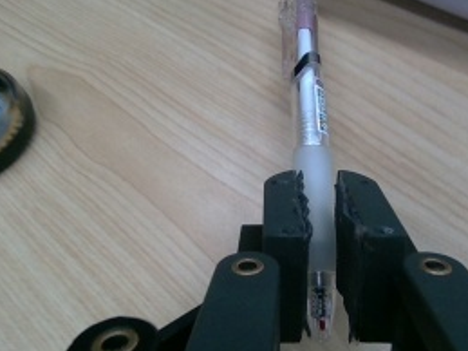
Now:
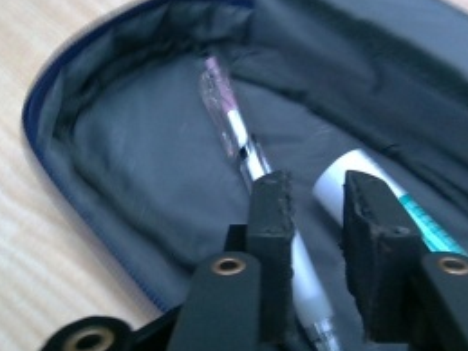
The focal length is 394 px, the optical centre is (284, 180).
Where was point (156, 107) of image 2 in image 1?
out of view
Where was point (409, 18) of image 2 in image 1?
out of view
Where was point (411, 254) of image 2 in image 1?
on the gripper
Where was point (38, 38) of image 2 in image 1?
out of view
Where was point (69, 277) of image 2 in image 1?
out of view
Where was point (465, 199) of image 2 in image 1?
out of view
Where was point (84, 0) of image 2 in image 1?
out of view
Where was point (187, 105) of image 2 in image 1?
out of view
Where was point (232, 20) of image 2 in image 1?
out of view
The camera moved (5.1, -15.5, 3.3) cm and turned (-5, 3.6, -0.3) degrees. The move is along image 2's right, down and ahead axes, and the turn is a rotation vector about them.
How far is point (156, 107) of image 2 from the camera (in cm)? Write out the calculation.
Match in image 1: out of view, so can't triangulate
Depth by eye ≈ 18.0 cm
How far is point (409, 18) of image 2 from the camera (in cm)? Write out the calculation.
Match in image 1: out of view, so can't triangulate
Depth by eye ≈ 18.3 cm
